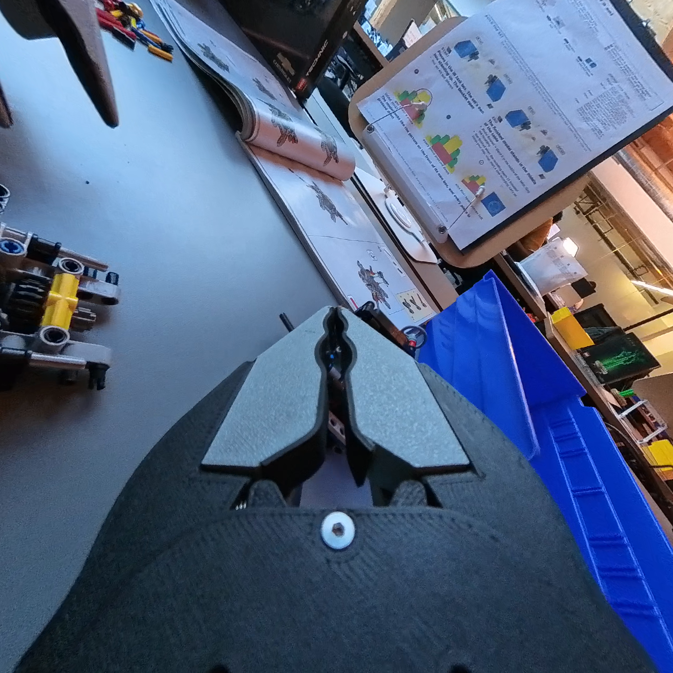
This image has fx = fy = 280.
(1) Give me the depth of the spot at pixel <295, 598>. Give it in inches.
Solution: 1.7 in
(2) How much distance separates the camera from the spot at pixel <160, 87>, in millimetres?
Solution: 252 mm
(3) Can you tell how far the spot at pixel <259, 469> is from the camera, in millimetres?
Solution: 64 mm
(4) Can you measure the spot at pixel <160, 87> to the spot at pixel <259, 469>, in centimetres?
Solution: 34.4 cm
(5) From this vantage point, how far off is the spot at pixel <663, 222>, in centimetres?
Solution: 460.4 cm
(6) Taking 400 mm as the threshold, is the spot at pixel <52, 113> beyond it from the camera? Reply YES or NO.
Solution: NO
